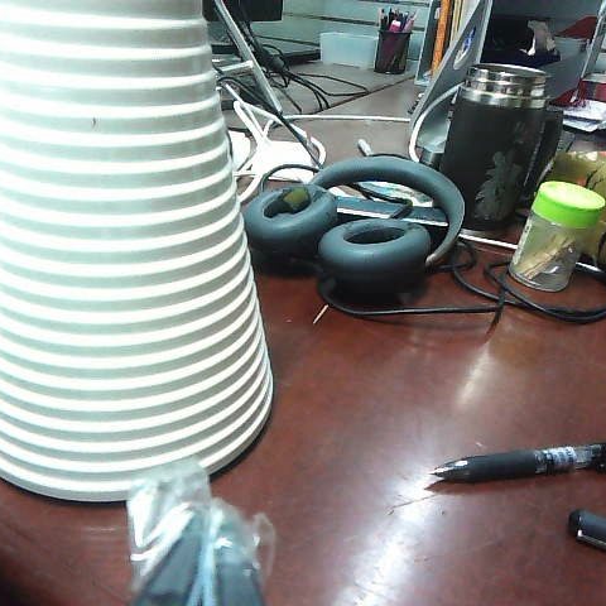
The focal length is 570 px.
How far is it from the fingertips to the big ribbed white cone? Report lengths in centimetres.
About 16.0cm.
